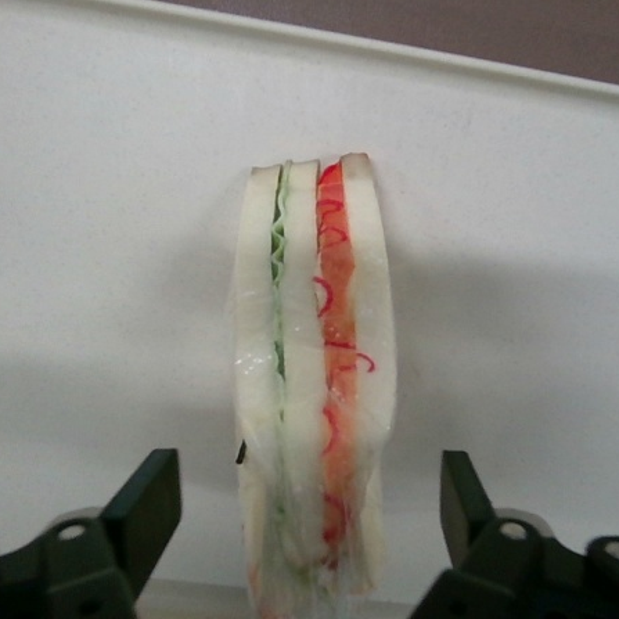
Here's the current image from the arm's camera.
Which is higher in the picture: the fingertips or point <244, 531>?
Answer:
the fingertips
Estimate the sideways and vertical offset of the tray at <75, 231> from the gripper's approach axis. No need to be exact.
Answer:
10 centimetres to the left; 7 centimetres up
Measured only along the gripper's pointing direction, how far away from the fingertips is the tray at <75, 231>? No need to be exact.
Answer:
about 6 centimetres
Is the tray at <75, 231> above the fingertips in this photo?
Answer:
yes
